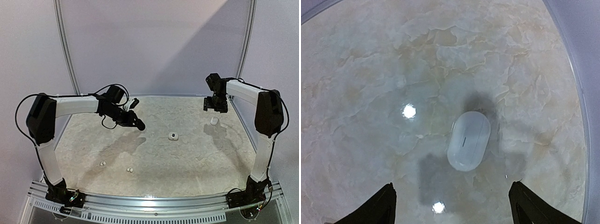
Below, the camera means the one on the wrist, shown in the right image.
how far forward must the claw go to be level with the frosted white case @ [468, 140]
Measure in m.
Roughly 0.072 m.
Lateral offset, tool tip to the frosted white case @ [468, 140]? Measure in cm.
Probably 1.8 cm right.
